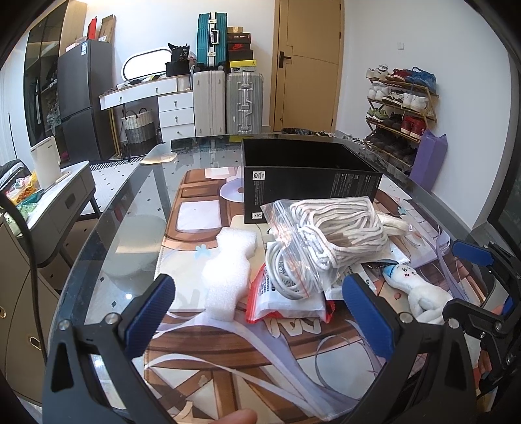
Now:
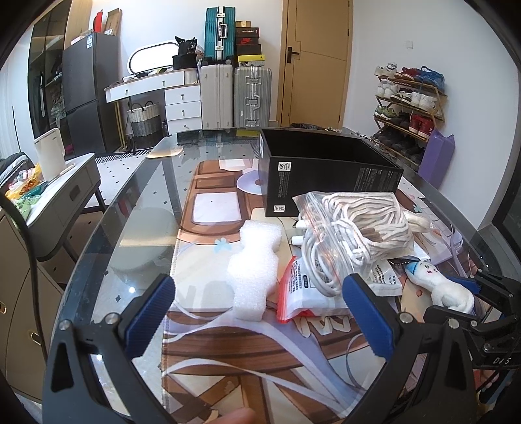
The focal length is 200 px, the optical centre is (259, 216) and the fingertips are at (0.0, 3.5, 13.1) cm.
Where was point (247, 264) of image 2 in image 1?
[221, 268]
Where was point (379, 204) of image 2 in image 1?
[350, 209]
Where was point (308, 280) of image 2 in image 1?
[274, 284]
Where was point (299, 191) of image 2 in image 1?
[272, 199]
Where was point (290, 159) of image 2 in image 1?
[264, 168]
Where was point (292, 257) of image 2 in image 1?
[264, 262]
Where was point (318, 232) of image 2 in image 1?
[285, 239]
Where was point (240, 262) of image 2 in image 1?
[214, 267]
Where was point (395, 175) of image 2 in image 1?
[374, 179]
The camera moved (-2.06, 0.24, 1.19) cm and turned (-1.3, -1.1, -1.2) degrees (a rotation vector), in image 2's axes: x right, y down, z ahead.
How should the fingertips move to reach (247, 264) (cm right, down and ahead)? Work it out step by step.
In image 1: (221, 268)
Lens distortion: small
With the camera's turn undone = (221, 268) rotated by (1.3, 1.1, 1.2) degrees = (224, 262)
Shift in x = 224 - 247 = -23 px
Pixels from centre = 224 - 259 = -35 px
Depth = (focal length · move right - pixels from centre · move ahead) / shift = (200 · (-2.06) - (-35) · 1.19) / (-23) = (-412 - (-41.65)) / (-23) = -370.35 / (-23) = 16.1 cm
Right of the camera = (x - centre x) · depth / focal length = (247 - 259) · 16.1 / 200 = -1.0 cm
Down from the camera = (y - centre y) · depth / focal length = (264 - 216) · 16.1 / 200 = 3.9 cm
From the fingertips = (right, down, depth) - fingertips = (-1.0, 3.9, 16.1) - (0.0, 3.5, 13.1) = (-1.0, 0.4, 3.0) cm
Would closing now pinch that exact spot? no
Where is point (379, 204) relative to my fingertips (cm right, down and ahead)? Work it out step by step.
In image 1: (350, 209)
Lens distortion: too large to triangulate
Depth by eye ≈ 15.4 cm
Right of the camera ≈ 10.6 cm
Down from the camera ≈ -1.1 cm
From the fingertips = (right, down, depth) - fingertips = (10.6, -1.1, 15.4) - (0.0, 3.5, 13.1) = (10.6, -4.6, 2.3) cm
Would closing now pinch that exact spot? no
